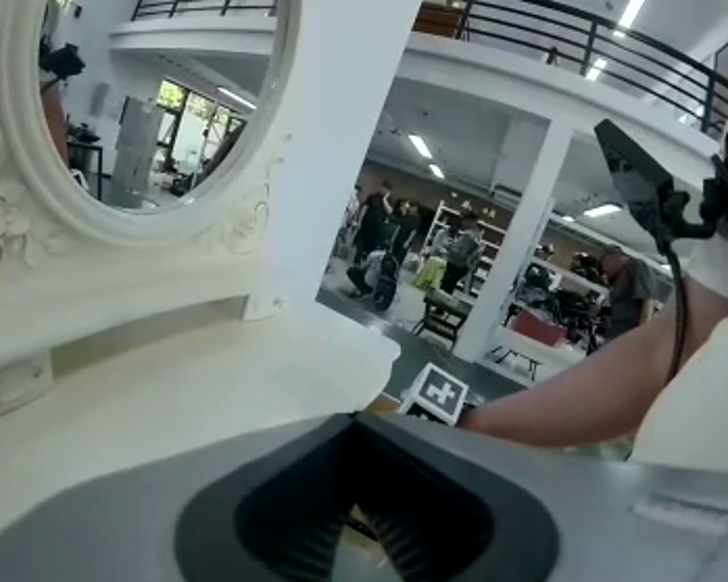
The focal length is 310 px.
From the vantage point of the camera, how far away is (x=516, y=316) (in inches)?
134.48

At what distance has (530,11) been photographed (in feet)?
8.00

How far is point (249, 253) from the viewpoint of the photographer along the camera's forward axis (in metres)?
0.74

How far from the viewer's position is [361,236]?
4.82 meters

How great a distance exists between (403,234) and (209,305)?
440.0cm

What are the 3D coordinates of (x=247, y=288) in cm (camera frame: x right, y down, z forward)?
(-23.4, -0.2, 60.5)

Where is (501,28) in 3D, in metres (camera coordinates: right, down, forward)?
(1.562, -2.819, 2.656)

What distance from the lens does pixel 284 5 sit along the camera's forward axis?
1.597 ft

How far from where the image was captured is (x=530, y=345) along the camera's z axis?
335.0 centimetres

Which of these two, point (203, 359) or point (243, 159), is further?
point (243, 159)

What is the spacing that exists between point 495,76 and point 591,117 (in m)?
0.97

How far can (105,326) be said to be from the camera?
32.6 centimetres

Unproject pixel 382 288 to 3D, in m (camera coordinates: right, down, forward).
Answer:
(0.240, -0.025, 4.004)

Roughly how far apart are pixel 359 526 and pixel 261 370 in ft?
1.01

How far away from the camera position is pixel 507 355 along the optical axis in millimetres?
3478

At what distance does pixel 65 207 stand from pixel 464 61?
3.40 metres

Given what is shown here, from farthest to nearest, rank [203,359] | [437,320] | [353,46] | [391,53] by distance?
[437,320] > [391,53] > [353,46] > [203,359]

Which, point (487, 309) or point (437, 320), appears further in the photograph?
point (437, 320)

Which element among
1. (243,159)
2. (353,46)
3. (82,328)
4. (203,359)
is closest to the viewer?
(82,328)

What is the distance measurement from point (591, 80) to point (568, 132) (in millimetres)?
580

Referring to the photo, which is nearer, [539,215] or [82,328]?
[82,328]

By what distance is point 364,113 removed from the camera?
1032 millimetres

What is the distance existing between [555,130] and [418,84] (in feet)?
4.90
